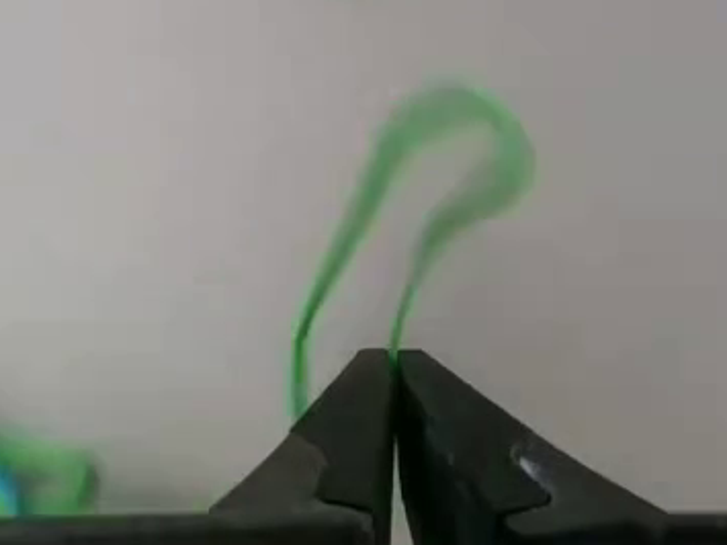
The spot at pixel (x=717, y=1) or the spot at pixel (x=31, y=398), which one's closer? Return JSON.

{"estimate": "spot at pixel (x=31, y=398)"}

Looking at this photo, what's the depth of the spot at pixel (x=347, y=300)? Give it in cm. Return JSON.

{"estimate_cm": 19.0}

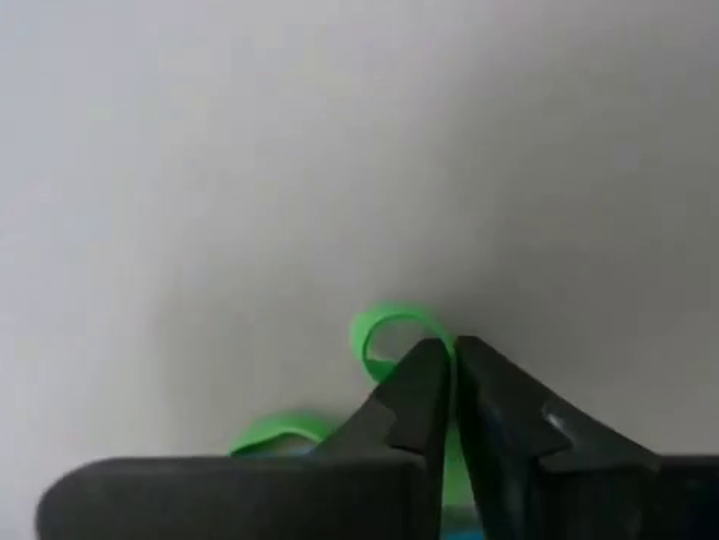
The spot at pixel (x=108, y=408) or the spot at pixel (x=165, y=153), which one's closer? Return JSON.

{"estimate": "spot at pixel (x=165, y=153)"}

Looking at this photo, what's the depth of the spot at pixel (x=403, y=63)? Give it in cm. Return JSON.

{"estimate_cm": 9.0}

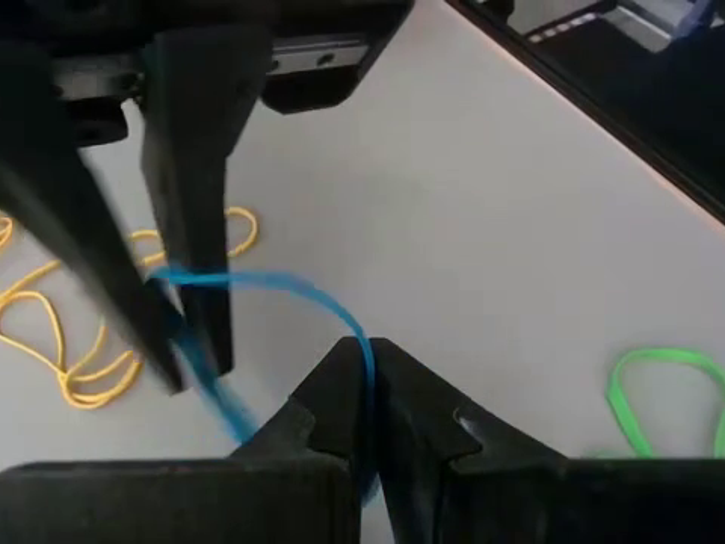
The spot at pixel (x=100, y=247) or the spot at pixel (x=11, y=396), which one's closer? Return JSON.

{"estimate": "spot at pixel (x=100, y=247)"}

Looking at this photo, what's the depth of the spot at pixel (x=124, y=307)? Give it in cm. Return JSON.

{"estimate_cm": 11.6}

